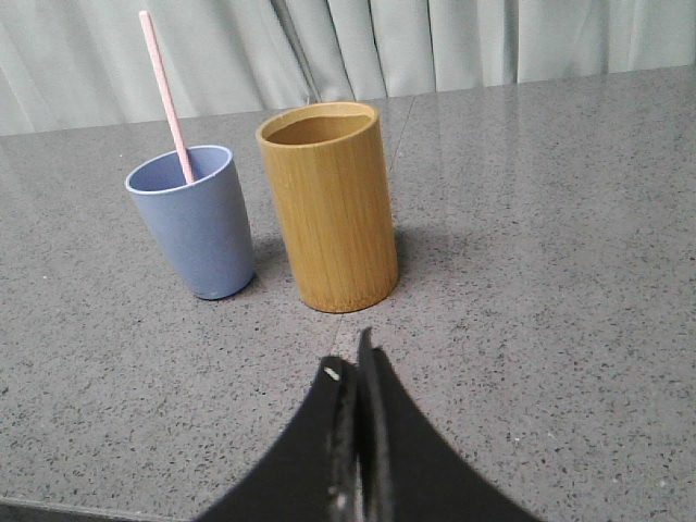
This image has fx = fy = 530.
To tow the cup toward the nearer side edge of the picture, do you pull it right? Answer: No.
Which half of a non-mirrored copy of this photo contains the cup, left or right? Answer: Left.
